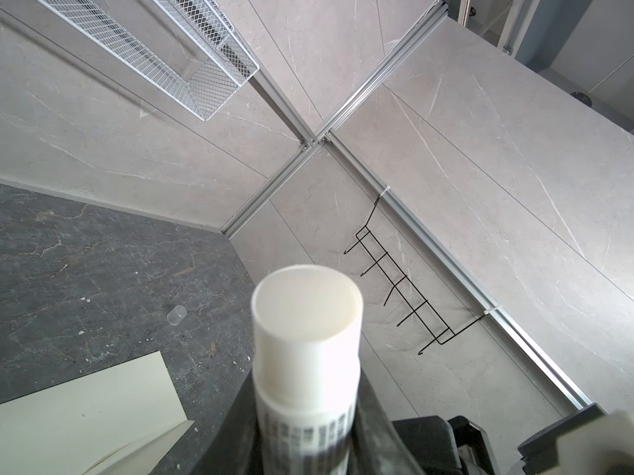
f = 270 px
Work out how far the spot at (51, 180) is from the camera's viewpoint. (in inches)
18.3 inches
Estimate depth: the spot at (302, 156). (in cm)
86.8 centimeters
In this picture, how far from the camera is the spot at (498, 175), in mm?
684 millimeters
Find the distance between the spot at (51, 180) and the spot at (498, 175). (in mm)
973 millimeters
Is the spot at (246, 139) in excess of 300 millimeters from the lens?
yes
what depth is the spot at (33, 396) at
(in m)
0.286 meters
